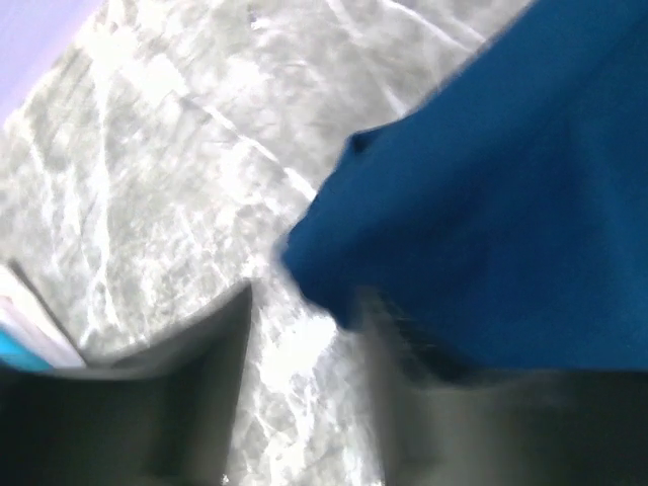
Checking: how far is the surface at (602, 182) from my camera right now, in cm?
15.7 centimetres.
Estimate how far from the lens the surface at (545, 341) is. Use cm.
16.3 centimetres.
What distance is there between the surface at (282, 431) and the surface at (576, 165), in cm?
18.6 centimetres.
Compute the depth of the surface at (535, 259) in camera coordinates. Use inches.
6.5 inches.
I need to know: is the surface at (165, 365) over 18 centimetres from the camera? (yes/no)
No.
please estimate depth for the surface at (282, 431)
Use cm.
20.7 centimetres.
